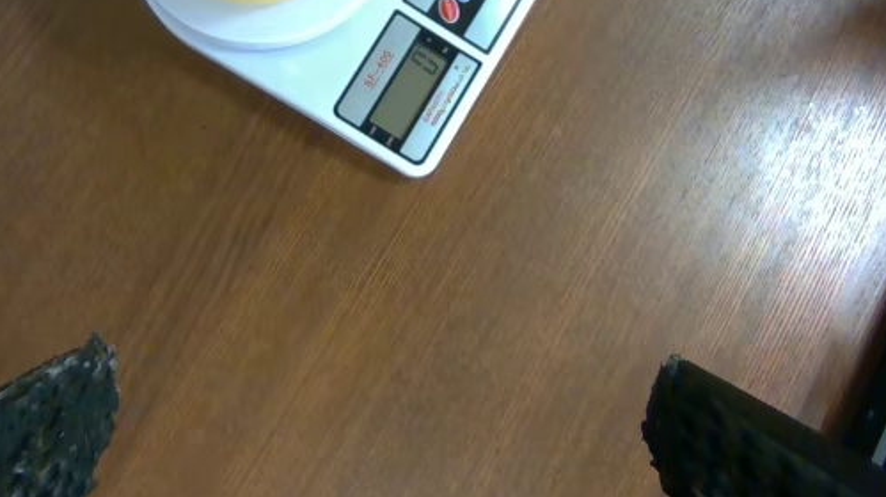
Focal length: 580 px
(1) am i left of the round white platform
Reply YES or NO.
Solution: NO
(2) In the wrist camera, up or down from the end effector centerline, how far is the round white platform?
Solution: Target offset 13 millimetres up.
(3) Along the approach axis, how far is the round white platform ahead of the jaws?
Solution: 232 millimetres from the fingertips.
